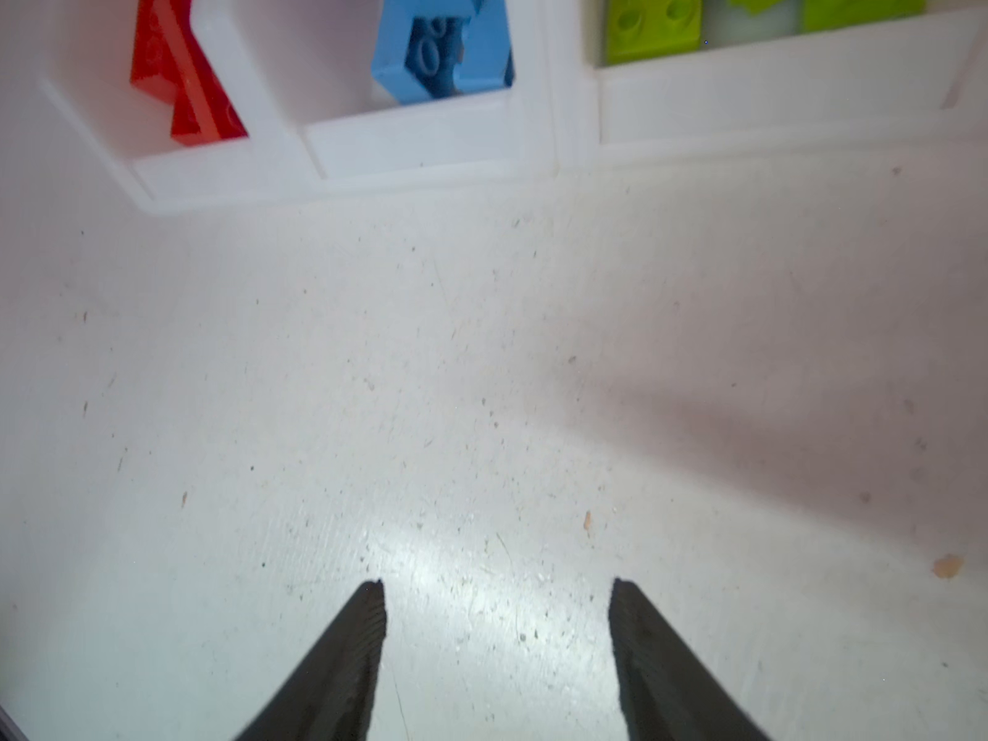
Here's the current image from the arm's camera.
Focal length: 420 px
Question: In the frame, is the green brick at (x=651, y=29) to the right or to the left of the blue rectangular plastic brick at (x=483, y=73)?
Answer: Right.

Question: Is 7.5 cm forward too far, in the sense that the gripper's fingertips would go past the green brick at (x=651, y=29)? Write 1 for yes and 0 for no.
Answer: 0

